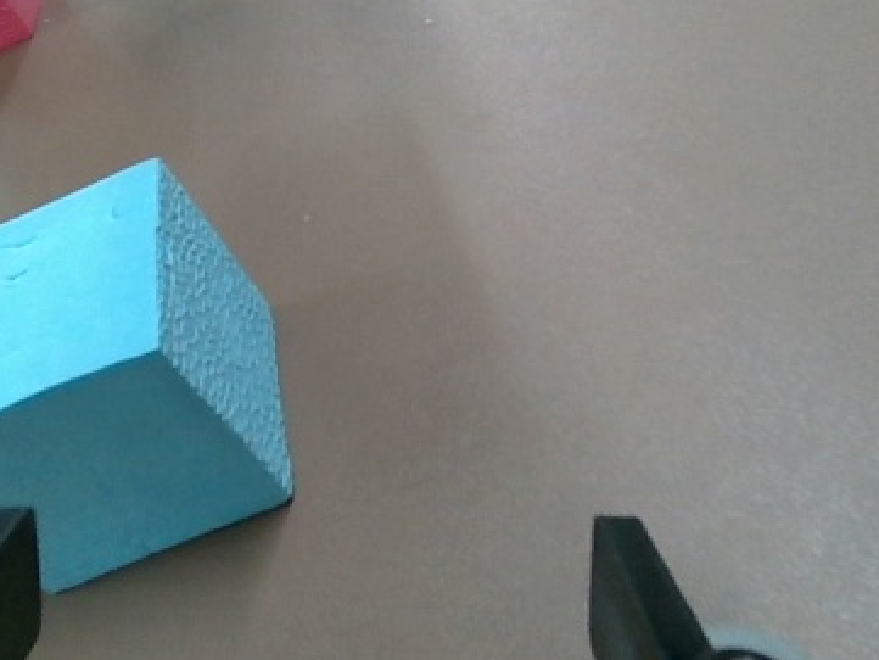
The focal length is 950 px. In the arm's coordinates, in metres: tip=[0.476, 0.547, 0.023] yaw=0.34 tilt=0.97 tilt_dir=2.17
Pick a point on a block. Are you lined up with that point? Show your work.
Block: pixel (79, 373)
Going straight down, the gripper lands at: (386, 602)
Error right in the picture ≈ -0.037 m
Error up in the picture ≈ 0.025 m
Picture right, in the arm's axes = (cos(yaw), sin(yaw)) = (cos(0.34), sin(0.34)) = (0.943, 0.333)
Picture up, in the arm's axes = (-sin(yaw), cos(yaw)) = (-0.333, 0.943)
Move = error right × picture right + error up × picture up = -0.037 × (0.943, 0.333) + 0.025 × (-0.333, 0.943) = (-0.043, 0.011) m
New position = tip + move = (0.476, 0.547) + (-0.043, 0.011) = (0.433, 0.558) m
Length of the move = √((-0.043)² + 0.011²) = 0.044 m
Lined up (within 0.02 m)? 0.044 ≥ 0.02, so no
